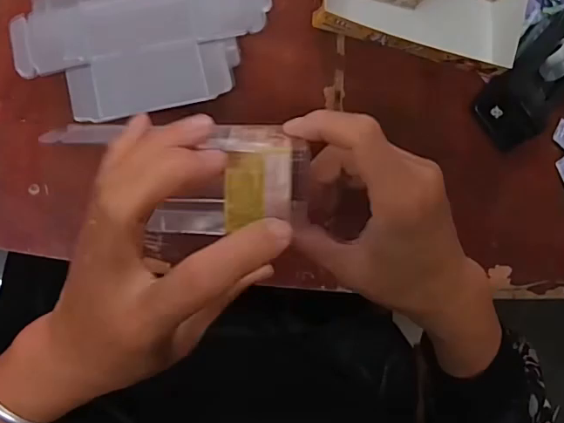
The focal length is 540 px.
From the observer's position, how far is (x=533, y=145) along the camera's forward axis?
525 millimetres

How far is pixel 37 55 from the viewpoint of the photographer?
0.37 m

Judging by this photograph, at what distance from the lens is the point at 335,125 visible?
27.2cm

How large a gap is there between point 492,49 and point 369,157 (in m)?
0.34

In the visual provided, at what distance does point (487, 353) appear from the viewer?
12.94 inches

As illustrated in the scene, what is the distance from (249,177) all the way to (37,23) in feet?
0.77

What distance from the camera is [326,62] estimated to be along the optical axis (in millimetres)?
470

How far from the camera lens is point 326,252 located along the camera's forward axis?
0.976 feet

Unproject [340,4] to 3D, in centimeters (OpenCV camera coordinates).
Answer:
(6.0, -18.8, 46.8)

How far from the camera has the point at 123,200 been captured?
0.21m

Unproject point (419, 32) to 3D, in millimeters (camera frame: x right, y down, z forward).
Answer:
(138, -167, 485)

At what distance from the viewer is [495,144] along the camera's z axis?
1.667 feet

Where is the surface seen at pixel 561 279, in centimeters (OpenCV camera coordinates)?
(31.4, 8.2, 53.5)

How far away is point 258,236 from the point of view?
220mm
